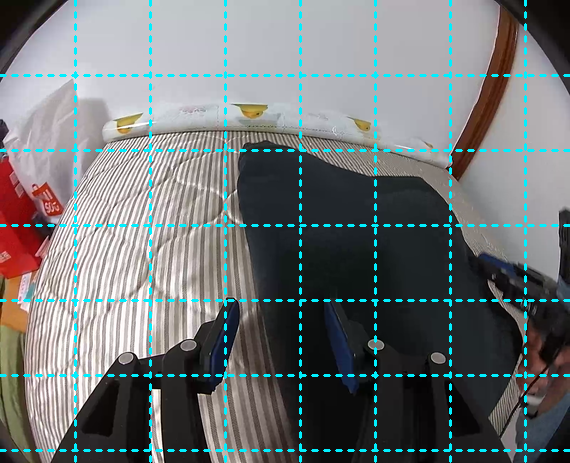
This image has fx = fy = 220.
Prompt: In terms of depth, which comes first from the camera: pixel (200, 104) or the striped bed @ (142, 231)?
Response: the striped bed @ (142, 231)

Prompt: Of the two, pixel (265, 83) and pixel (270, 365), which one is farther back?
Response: pixel (265, 83)

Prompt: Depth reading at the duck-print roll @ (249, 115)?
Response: 34.2 cm

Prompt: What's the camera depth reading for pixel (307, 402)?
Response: 10.3 cm

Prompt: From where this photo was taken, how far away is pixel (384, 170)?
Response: 36.8 cm

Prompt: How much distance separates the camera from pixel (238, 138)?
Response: 34.1 cm

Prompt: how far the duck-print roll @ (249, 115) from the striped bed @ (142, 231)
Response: 27.7 cm

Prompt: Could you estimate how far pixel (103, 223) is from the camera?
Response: 19.4 cm

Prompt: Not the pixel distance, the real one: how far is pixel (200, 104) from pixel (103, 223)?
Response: 29.2 cm

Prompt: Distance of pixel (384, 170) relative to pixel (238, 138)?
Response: 27.6 cm

